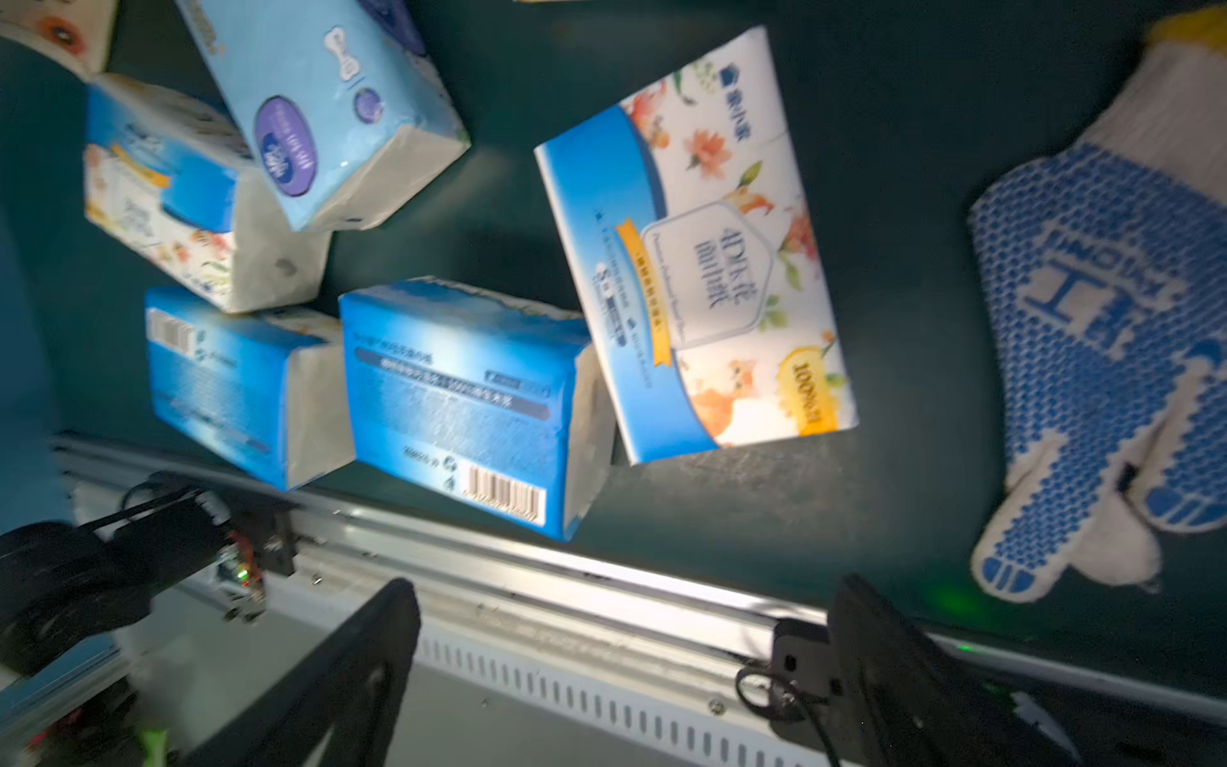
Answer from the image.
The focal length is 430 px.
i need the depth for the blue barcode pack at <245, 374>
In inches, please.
10.1in.
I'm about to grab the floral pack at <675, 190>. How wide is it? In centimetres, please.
8.8cm.
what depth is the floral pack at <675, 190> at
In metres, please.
0.154m.
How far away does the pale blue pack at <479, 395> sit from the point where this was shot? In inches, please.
7.8in.
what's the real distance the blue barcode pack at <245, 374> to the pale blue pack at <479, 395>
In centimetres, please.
16.9cm.
